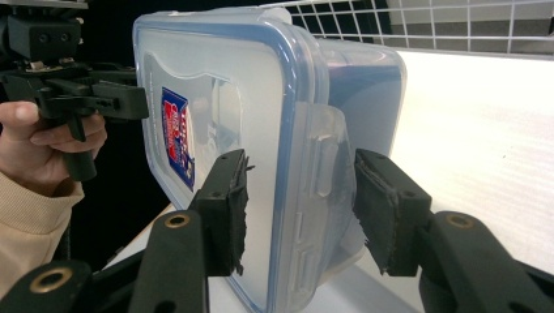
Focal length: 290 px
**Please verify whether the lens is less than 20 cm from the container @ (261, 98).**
Yes

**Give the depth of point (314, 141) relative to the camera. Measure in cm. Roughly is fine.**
9 cm

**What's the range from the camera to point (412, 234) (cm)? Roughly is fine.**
7 cm

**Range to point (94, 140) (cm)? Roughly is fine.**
28 cm

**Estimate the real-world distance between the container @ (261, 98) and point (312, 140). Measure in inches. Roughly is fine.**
1 in

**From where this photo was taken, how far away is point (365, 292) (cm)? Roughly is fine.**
33 cm

